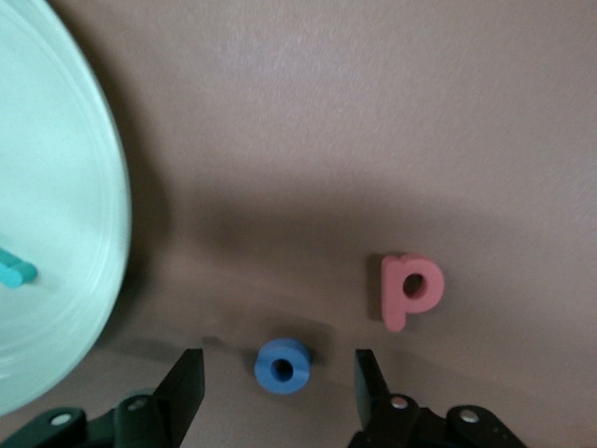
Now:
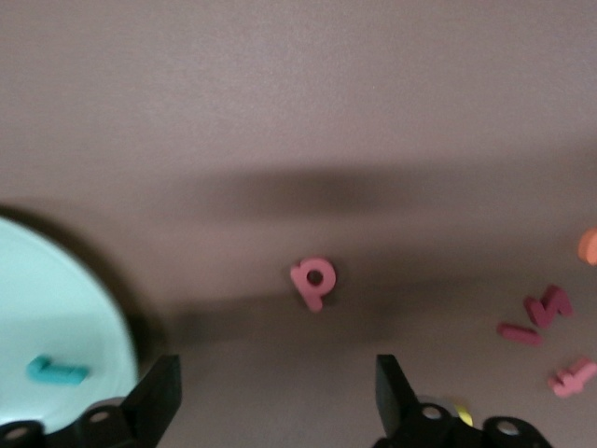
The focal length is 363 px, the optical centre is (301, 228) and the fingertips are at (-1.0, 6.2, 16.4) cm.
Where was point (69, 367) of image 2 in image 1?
[12, 257]
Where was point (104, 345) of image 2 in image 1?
[77, 249]
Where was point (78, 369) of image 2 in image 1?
[24, 266]
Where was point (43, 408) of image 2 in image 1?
out of view
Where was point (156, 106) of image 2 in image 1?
out of view
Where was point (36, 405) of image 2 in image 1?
out of view
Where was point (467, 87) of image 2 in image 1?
out of view
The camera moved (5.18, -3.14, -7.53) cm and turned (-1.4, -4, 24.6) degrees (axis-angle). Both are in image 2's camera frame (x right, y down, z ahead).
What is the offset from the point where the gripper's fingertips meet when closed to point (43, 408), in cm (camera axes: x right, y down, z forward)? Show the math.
Match in image 1: out of view, so can't triangulate
Depth ≈ 24.2 cm
Right of the camera ≈ -17.4 cm
Down from the camera ≈ 12.1 cm
From the fingertips = (right, down, depth) - fingertips = (-17.4, 12.1, 24.2) - (-1.0, 6.2, 16.4) = (-16.4, 5.9, 7.8) cm
Would the fingertips close on that exact spot? no
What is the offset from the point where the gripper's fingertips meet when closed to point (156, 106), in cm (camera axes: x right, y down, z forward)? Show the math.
Match in image 1: out of view, so can't triangulate
Depth ≈ 20.2 cm
Right of the camera = (x - centre x) · depth / focal length = (156 - 301) · 20.2 / 363 = -8.1 cm
Down from the camera = (y - centre y) · depth / focal length = (106 - 228) · 20.2 / 363 = -6.8 cm
From the fingertips = (right, down, depth) - fingertips = (-8.1, -6.8, 20.2) - (-1.0, 6.2, 16.4) = (-7.1, -13.0, 3.8) cm
Would the fingertips close on that exact spot? no
